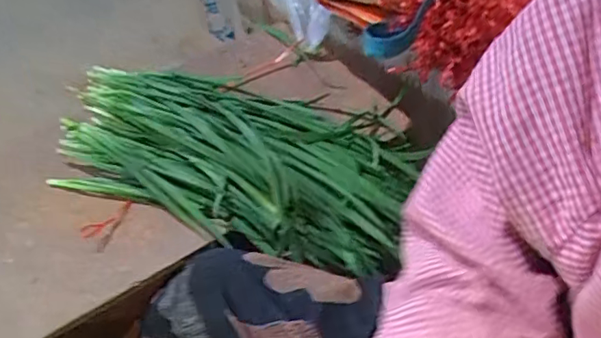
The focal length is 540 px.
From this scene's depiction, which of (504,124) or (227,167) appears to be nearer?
(504,124)

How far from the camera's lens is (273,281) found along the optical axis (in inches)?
17.80

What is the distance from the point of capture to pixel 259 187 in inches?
24.47

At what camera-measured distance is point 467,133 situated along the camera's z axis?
309mm

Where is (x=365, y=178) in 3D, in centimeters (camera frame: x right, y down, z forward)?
(7.6, 1.1, 63.6)

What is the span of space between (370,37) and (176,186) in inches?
11.09

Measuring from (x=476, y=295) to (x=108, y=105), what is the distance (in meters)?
0.52

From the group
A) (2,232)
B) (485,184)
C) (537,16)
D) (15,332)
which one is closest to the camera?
(537,16)

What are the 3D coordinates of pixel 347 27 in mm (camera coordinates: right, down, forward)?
(70, -212, 808)

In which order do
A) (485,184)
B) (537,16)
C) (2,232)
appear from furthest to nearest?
(2,232) → (485,184) → (537,16)

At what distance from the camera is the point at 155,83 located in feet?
2.23

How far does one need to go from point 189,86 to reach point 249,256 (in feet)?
1.01

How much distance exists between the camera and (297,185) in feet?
1.96

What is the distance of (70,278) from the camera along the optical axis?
57.7 cm

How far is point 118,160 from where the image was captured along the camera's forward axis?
65.0cm

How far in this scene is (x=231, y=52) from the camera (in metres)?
0.80

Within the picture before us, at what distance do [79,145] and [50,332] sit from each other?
22.9cm

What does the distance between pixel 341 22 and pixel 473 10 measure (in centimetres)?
25.4

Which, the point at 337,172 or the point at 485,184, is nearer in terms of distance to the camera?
the point at 485,184

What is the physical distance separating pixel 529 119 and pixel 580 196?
4.3 cm

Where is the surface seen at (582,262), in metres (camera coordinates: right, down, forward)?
(0.140, 0.046, 0.267)

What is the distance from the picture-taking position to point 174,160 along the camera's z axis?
638 mm

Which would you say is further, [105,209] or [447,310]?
[105,209]
